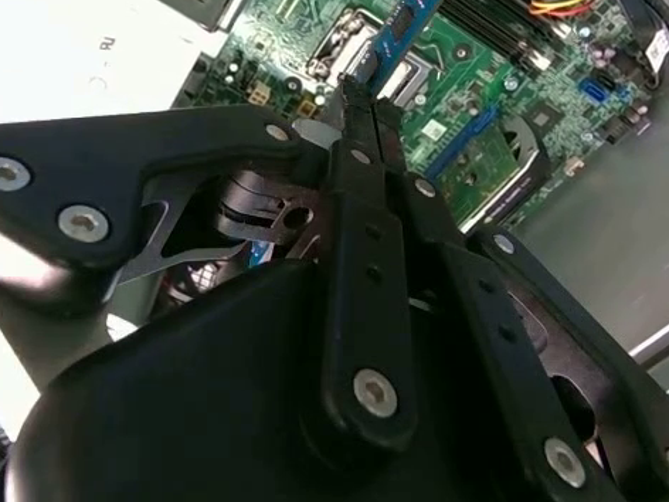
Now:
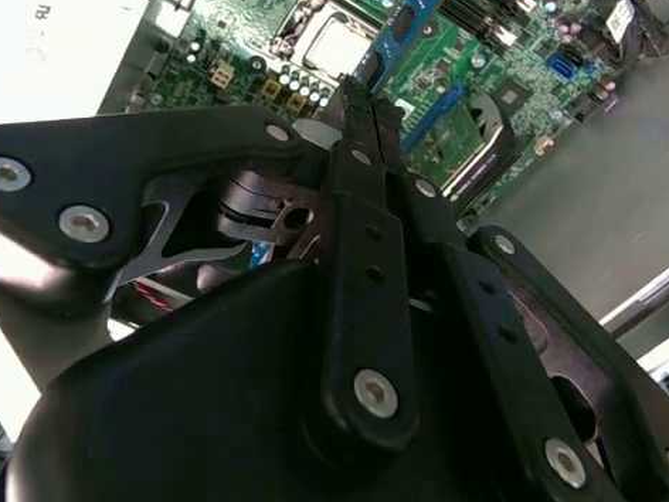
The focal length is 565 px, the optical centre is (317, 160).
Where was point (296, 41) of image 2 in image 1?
[333, 63]
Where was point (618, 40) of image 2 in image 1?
[657, 69]
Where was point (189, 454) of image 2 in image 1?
on the gripper
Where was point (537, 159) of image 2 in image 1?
[567, 180]
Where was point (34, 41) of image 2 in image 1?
[97, 71]
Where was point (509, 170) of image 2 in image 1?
[539, 191]
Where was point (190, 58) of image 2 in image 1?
[228, 79]
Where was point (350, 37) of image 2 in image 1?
hidden
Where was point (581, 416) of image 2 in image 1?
on the gripper
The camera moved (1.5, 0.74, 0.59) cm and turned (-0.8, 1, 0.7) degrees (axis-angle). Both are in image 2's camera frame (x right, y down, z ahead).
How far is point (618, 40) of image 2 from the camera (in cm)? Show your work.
In image 1: (657, 69)
Lens distortion: small
Corrected for the turn = (657, 69) rotated by (0.8, -1, -0.7) degrees = (643, 58)
Shift in x = 643 - 618 = 25 px
Pixels from centre = 643 - 317 = 326 px
Depth = (focal length * move right - pixels from centre * move ahead) / shift = (565 * 1.5 - 326 * 0.59) / 25 = (847.5 - 192.34) / 25 = 655.16 / 25 = 26.2 cm
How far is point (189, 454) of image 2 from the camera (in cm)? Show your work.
In image 1: it moves with the camera, so can't triangulate
Depth ~ 5.5 cm
